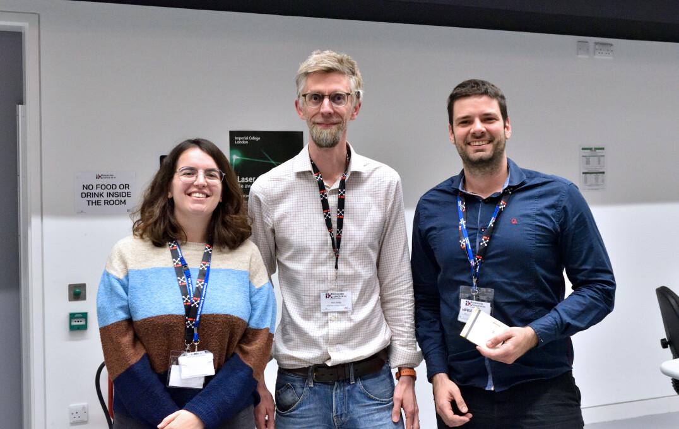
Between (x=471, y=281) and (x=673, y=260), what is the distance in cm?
330

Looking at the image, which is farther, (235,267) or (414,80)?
(414,80)

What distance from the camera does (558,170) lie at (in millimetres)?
4027

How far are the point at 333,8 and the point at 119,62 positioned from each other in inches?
49.4

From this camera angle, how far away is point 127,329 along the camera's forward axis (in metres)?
1.57

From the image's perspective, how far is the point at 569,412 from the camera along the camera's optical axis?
1.79 meters

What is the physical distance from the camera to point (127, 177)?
10.5 ft

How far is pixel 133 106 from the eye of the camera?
3207 mm

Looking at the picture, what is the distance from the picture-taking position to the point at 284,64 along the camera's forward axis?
136 inches

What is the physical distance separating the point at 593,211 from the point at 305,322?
300 cm

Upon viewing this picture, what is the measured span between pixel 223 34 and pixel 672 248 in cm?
363

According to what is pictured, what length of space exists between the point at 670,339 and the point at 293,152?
2347 mm

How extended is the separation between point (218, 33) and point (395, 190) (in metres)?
1.90

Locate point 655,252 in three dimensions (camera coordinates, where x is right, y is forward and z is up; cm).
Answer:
(239, 430, -29)

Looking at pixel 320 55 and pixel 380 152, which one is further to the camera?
pixel 380 152

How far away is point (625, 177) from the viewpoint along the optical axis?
420cm

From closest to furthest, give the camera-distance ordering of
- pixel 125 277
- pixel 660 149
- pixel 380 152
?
1. pixel 125 277
2. pixel 380 152
3. pixel 660 149

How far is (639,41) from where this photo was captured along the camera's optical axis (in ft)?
13.9

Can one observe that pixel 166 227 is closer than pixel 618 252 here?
Yes

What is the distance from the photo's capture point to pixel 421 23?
366cm

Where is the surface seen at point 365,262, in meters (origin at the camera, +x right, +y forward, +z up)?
(0.09, 1.89, -0.16)

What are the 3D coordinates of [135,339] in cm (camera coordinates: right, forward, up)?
(-57, 159, -35)

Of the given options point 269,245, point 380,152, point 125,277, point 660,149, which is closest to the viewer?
point 125,277
